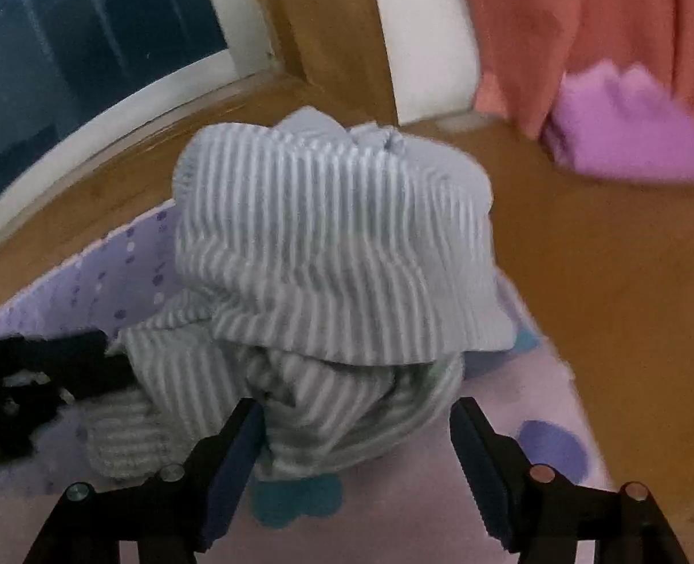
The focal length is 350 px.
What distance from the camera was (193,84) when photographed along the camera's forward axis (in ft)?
1.161

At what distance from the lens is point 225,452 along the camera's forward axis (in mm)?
82

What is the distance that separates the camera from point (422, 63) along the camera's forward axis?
12.84 inches

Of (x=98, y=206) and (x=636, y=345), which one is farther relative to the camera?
(x=98, y=206)

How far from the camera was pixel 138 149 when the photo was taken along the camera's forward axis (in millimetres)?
344

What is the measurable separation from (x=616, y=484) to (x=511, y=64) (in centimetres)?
38.0

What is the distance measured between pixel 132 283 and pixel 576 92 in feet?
1.592

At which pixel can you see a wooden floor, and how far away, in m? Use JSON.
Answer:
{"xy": [604, 294], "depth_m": 0.198}

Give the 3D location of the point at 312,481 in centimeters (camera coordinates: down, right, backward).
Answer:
(9.7, -1.7, -15.1)

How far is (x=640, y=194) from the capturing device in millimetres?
257

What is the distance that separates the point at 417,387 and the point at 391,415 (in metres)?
0.016

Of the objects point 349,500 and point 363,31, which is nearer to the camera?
point 349,500

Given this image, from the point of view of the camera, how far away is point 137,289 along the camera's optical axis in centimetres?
28.8

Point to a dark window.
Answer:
(37, 82)

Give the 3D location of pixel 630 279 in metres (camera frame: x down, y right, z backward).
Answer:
(-0.008, 0.213, -0.202)

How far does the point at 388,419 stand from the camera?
0.433 ft

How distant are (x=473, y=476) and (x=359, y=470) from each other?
3.14 inches

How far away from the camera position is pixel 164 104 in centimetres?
35.6
